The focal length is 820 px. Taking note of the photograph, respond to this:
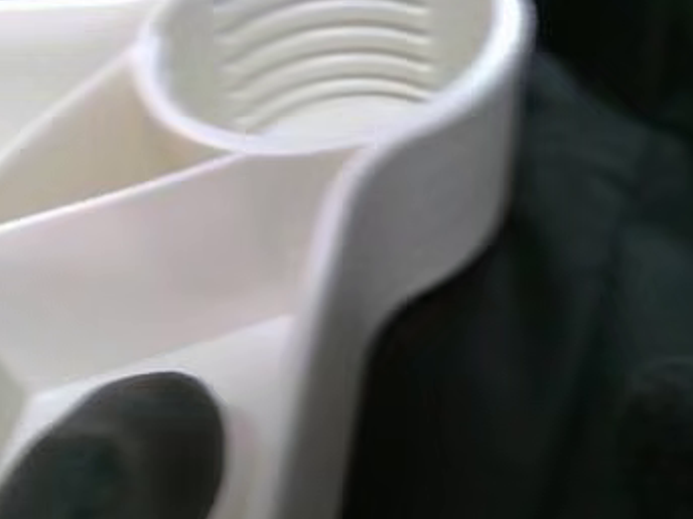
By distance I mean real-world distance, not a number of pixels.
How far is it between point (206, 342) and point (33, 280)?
0.084ft

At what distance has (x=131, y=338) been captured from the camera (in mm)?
120

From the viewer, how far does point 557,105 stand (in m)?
0.16

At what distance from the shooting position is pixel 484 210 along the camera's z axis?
0.389 ft

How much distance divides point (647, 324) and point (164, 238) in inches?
2.82

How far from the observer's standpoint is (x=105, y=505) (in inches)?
2.61

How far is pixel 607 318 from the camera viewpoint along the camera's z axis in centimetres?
12.4

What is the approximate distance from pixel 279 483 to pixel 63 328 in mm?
57

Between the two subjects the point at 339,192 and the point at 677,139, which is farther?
the point at 677,139

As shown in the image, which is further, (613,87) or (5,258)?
(613,87)

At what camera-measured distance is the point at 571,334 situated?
123 millimetres

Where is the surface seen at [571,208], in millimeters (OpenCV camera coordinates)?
(38, -9, 140)

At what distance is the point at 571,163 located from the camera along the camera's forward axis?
14.7 centimetres

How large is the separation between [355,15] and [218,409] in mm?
72

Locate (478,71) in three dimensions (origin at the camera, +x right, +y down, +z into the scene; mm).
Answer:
(18, -25, 114)

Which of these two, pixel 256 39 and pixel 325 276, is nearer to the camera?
pixel 325 276

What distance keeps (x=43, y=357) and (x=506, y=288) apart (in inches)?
2.83

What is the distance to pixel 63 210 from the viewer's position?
11.3 cm

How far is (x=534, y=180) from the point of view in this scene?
146mm

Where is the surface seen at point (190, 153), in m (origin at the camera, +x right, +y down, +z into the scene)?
(-0.023, -0.015, 0.120)
